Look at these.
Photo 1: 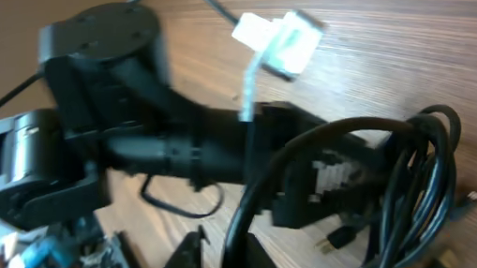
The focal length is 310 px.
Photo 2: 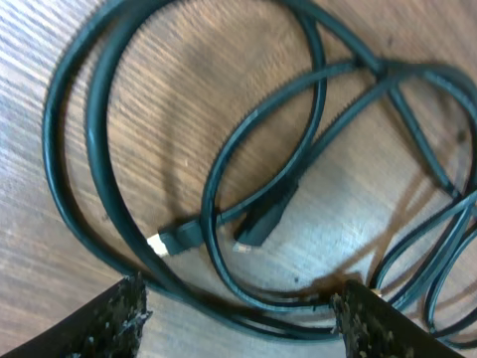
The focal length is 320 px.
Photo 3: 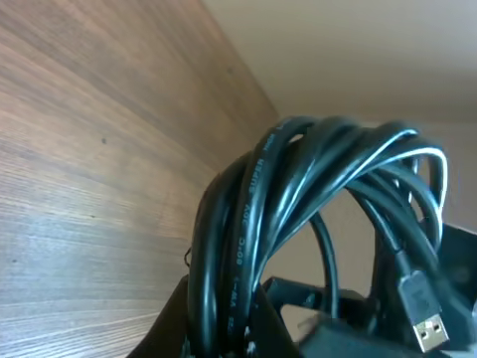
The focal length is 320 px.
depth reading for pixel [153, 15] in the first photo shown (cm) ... 17
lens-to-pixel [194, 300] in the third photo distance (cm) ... 7
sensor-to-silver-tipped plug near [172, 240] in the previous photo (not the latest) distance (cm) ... 14
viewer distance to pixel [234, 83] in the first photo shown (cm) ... 46
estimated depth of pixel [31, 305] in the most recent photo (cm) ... 30
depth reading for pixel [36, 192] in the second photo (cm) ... 13
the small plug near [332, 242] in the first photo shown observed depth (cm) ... 30
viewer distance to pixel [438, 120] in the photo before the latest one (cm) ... 17
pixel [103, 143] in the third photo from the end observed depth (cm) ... 20
